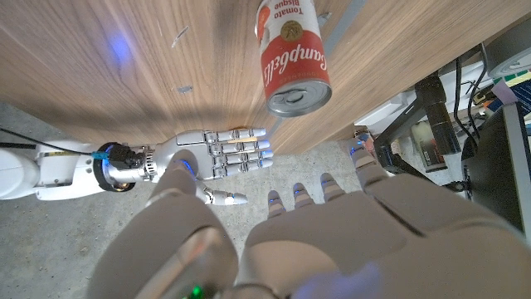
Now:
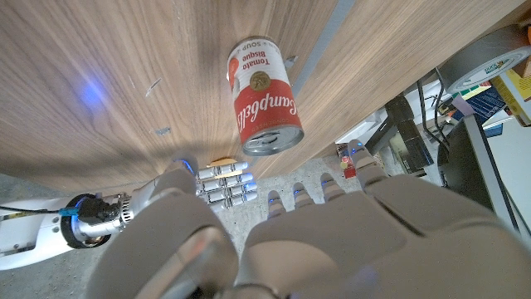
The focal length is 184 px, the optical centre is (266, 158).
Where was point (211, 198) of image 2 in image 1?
[228, 160]
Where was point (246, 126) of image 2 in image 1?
[273, 79]
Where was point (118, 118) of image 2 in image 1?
[143, 69]
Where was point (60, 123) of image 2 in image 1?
[90, 69]
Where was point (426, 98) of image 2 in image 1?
[462, 83]
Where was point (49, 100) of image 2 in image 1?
[81, 41]
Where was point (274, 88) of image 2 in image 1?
[306, 39]
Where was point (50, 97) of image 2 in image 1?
[82, 38]
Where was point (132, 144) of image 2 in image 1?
[154, 100]
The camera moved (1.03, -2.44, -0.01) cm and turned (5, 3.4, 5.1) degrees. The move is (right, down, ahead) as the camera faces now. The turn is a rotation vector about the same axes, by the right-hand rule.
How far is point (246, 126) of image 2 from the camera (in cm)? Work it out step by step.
In image 1: (273, 79)
Lens distortion: small, but non-square pixels can throw off triangulation
Depth by eye ≈ 17.8 cm
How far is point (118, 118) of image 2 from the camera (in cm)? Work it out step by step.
In image 1: (143, 69)
Lens distortion: small, but non-square pixels can throw off triangulation
Depth by eye ≈ 25.7 cm
